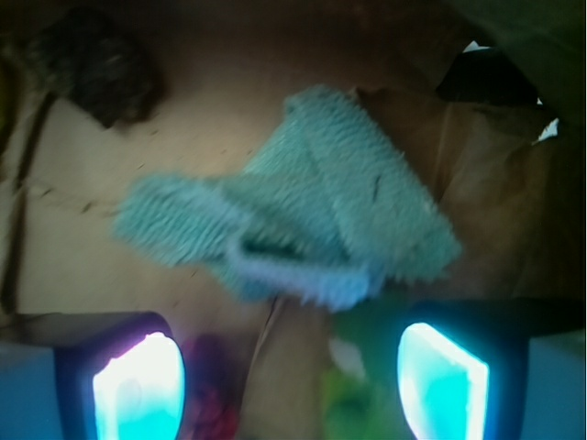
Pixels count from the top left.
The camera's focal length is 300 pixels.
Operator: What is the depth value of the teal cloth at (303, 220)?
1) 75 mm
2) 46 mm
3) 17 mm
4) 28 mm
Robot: 1
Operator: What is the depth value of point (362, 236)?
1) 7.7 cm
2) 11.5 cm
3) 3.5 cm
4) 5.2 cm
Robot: 1
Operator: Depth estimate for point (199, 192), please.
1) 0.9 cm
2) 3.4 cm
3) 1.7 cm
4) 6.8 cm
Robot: 4
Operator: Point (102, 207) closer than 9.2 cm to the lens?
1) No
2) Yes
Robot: 1
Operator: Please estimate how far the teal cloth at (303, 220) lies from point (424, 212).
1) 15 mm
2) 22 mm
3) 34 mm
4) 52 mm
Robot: 3
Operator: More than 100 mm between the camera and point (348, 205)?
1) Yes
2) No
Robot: 2
